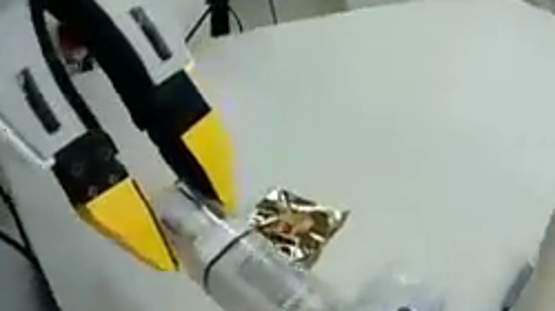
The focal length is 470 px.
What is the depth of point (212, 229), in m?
0.183
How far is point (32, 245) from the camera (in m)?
0.298
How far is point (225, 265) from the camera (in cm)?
17.1
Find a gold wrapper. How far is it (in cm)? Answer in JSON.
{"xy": [303, 225], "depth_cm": 32.2}
